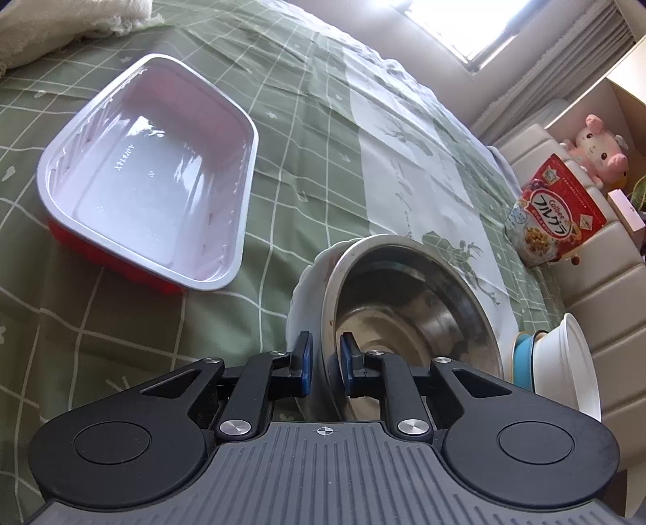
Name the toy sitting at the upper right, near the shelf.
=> A pink pig toy.
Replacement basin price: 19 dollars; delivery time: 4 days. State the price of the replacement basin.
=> The replacement basin costs 19 dollars.
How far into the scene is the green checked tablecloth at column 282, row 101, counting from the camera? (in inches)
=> Estimated at 12.9 inches.
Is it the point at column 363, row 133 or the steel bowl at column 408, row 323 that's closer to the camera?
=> Closer: the steel bowl at column 408, row 323
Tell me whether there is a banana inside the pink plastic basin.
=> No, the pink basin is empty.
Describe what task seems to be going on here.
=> A two-fingered gripper seems to be reaching for the nested metal bowl on the bed.
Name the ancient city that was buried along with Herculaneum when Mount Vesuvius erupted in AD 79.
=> Pompeii was buried along with Herculaneum in that eruption.
